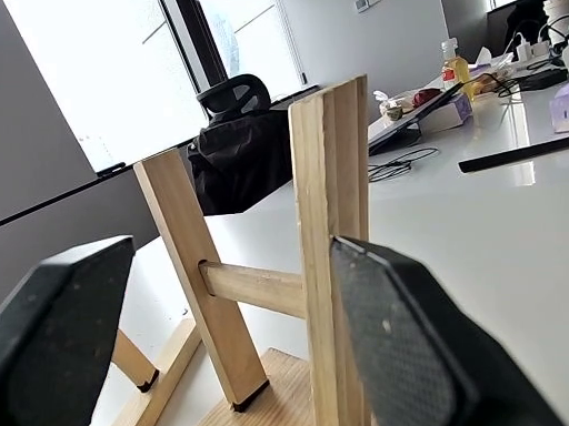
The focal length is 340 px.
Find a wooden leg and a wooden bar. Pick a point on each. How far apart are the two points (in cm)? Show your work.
Wooden leg: pixel (161, 174), depth: about 27.2 cm
Wooden bar: pixel (276, 291), depth: about 21.9 cm
Difference in the image plane: about 12.1 cm
Depth difference = 27.2 - 21.9 = 5.3 cm
Total distance = sqrt(difference in the image plane^2 + depth difference^2) = sqrt(12.1^2 + 5.3^2) = 13.2 cm
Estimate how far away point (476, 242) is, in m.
0.392
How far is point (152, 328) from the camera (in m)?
0.500
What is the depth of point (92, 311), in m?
0.078
